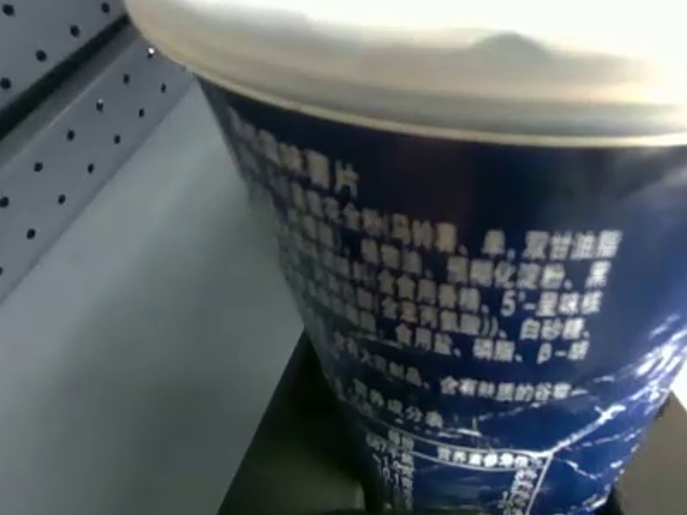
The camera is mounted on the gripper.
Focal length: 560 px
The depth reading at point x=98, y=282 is 30.3cm.
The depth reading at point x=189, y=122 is 36.9cm.
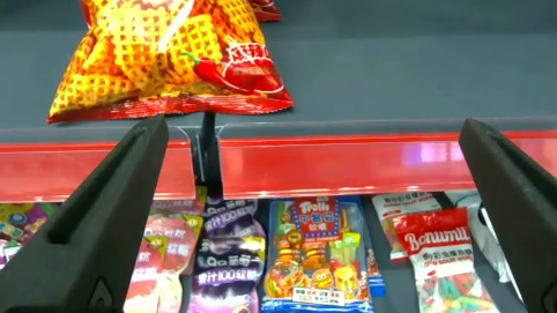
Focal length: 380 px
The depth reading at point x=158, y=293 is 49.5cm.
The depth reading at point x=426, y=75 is 24.9cm.
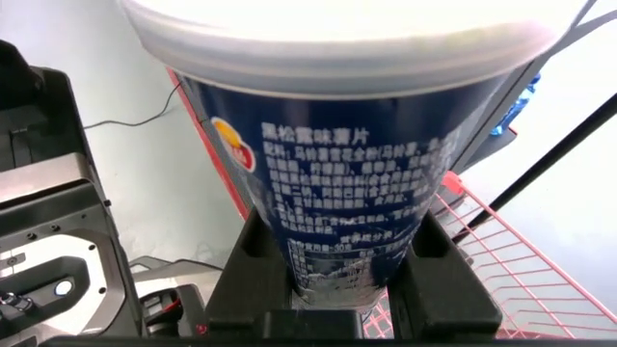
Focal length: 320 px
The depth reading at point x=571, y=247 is 115.2cm.
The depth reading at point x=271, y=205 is 6.2cm.
